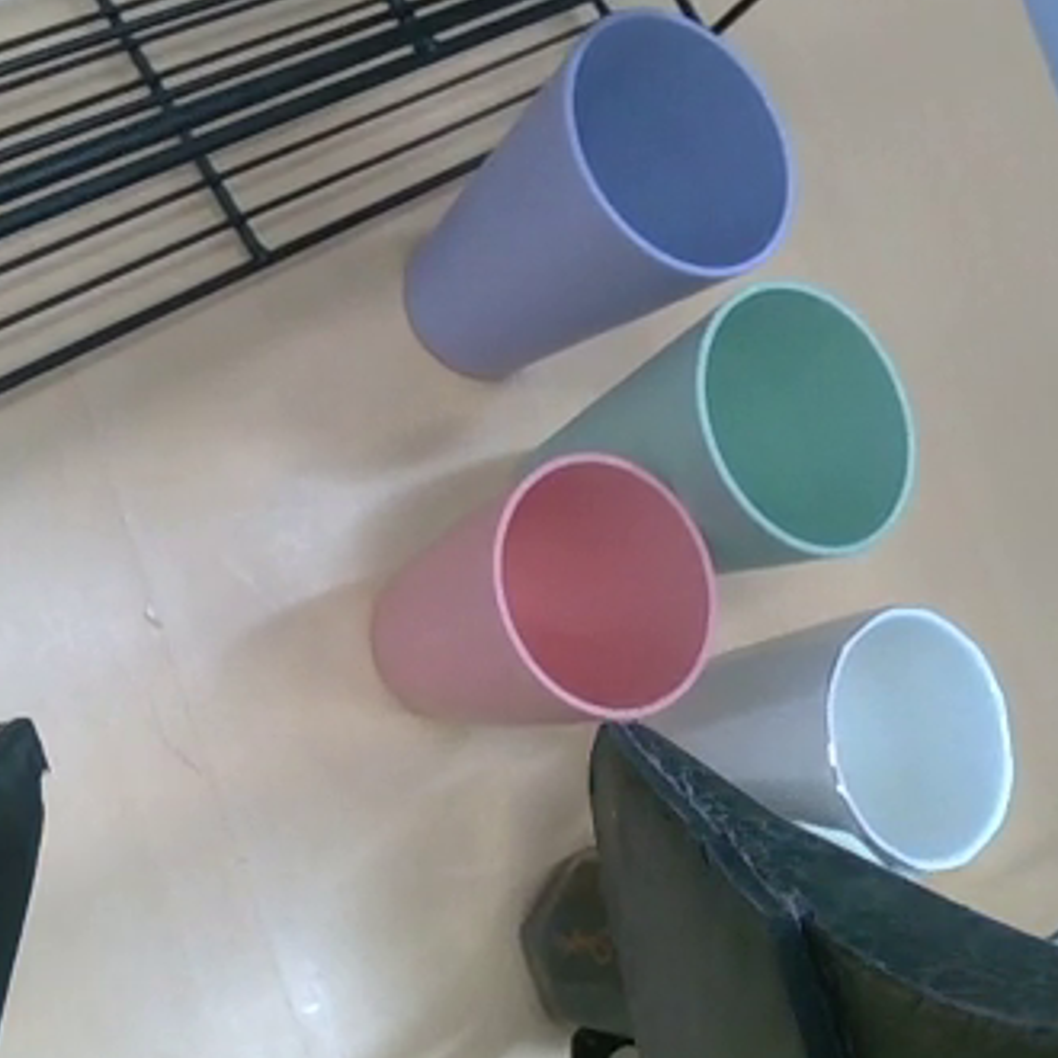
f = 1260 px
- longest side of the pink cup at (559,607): 11 centimeters
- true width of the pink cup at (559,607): 7 centimeters
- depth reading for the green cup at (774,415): 42 centimeters
